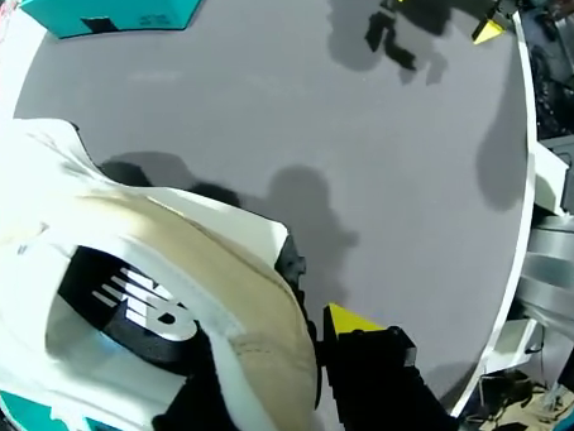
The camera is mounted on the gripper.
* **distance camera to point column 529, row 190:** 34.5cm.
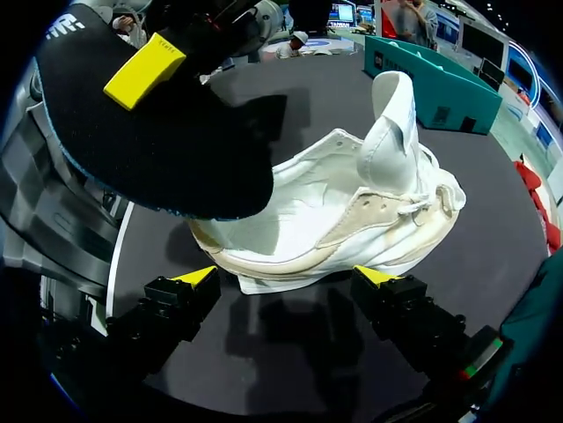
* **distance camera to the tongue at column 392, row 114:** 6.6cm.
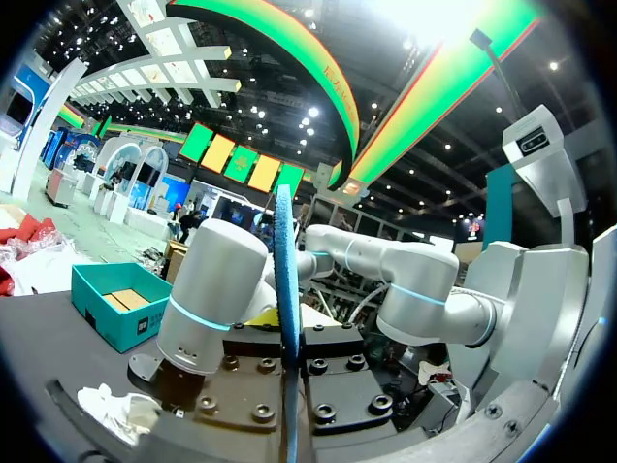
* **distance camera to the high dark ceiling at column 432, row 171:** 558.5cm.
